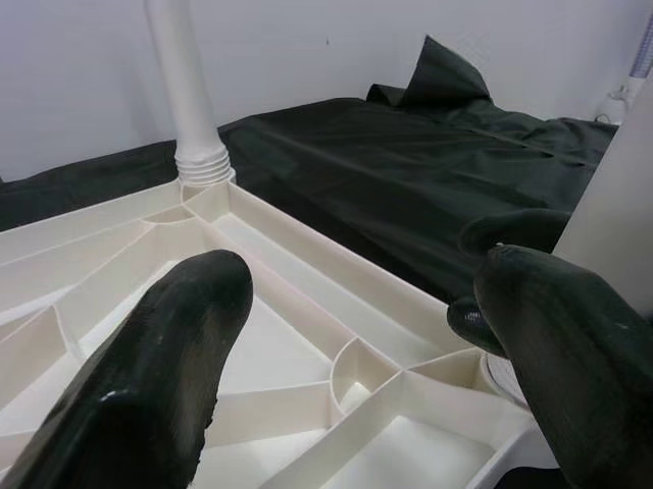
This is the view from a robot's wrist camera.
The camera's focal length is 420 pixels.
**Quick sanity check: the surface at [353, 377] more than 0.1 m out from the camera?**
Yes

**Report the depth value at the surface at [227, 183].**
0.360 m

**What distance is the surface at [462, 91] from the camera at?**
0.713 m

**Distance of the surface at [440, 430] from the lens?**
0.188 m

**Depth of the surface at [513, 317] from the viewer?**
0.084 m

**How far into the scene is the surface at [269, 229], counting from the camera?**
0.329 m

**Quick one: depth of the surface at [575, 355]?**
0.066 m

